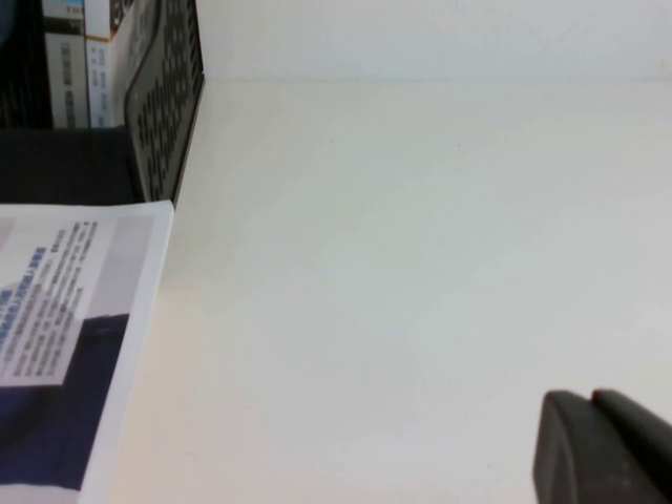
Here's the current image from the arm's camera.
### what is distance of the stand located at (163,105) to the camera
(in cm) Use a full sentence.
The distance between the lens and the stand located at (163,105) is 40.4 centimetres.

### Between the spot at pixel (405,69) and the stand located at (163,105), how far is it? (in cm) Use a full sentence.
The Euclidean distance from the stand located at (163,105) to the spot at pixel (405,69) measures 26.9 centimetres.

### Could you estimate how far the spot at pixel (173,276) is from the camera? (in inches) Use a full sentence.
The spot at pixel (173,276) appears at a camera distance of 14.9 inches.

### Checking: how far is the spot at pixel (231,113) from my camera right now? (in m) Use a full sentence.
The distance from the camera to the spot at pixel (231,113) is 0.535 metres.

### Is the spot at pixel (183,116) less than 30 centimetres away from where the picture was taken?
no

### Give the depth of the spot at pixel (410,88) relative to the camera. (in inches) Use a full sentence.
Measured from the camera, the spot at pixel (410,88) is 23.0 inches away.

